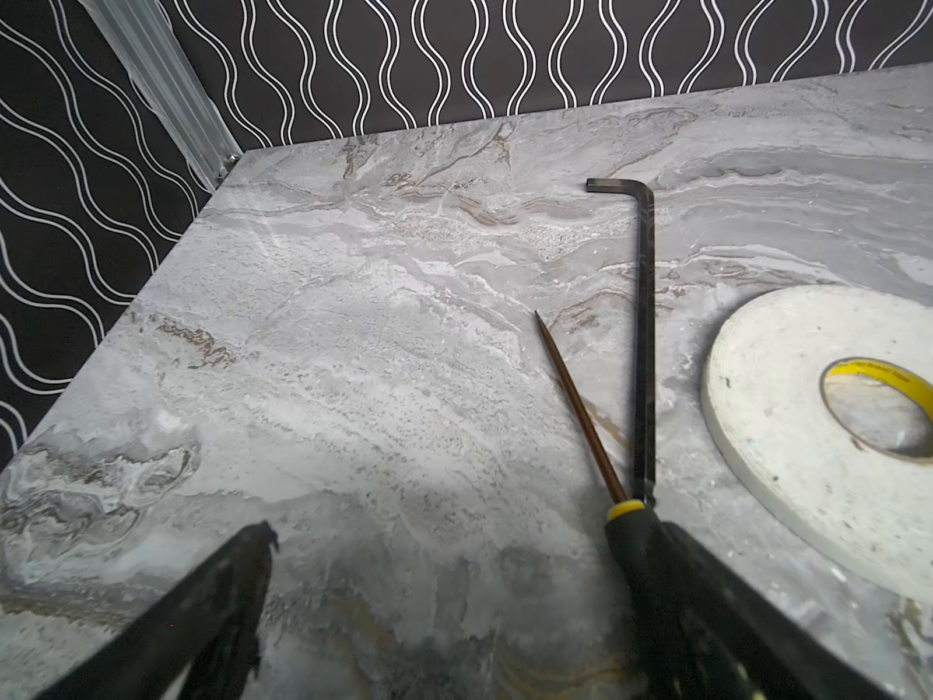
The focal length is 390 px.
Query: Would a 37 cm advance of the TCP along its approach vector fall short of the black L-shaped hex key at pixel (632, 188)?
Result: No
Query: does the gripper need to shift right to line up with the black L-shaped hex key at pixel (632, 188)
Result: Yes
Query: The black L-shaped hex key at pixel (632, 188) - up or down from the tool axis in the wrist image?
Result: Up
